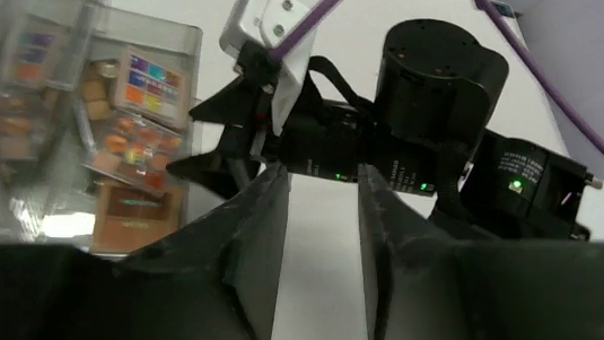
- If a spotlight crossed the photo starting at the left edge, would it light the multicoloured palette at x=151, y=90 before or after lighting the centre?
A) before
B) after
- A)
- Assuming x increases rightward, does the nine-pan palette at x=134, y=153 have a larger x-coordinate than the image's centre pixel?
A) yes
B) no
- B)
